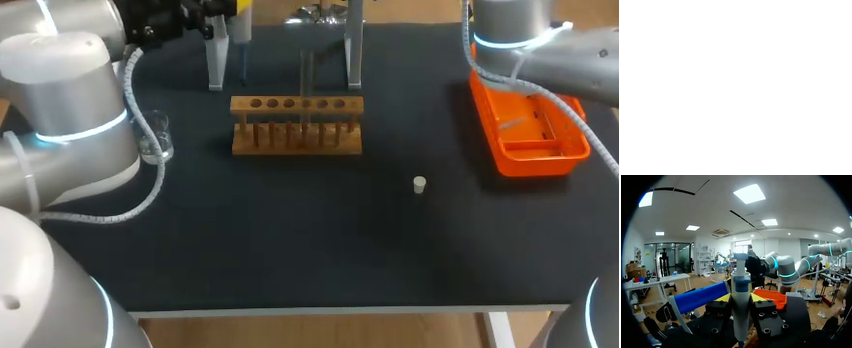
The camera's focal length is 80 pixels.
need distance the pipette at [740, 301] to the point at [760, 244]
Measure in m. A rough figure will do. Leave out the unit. 5.6
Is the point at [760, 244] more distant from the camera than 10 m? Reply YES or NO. NO.
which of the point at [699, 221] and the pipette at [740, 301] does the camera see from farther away point at [699, 221]
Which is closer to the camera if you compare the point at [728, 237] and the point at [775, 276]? point at [775, 276]
